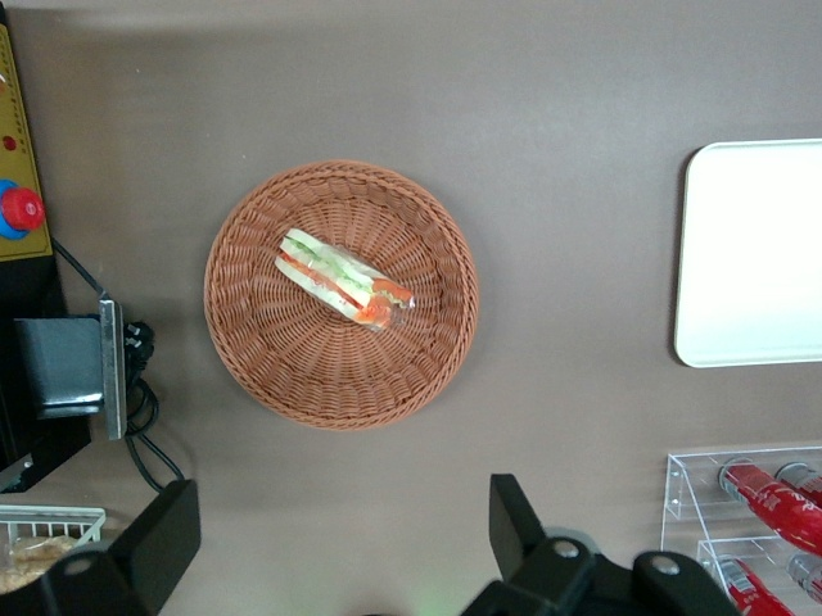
Input: distance camera the round reddish-brown basket
Report lengths in mm. Leave out the unit.
Output: 591
Input: Find the true width of the round reddish-brown basket. Report lengths in mm. Leave out the unit.
Output: 295
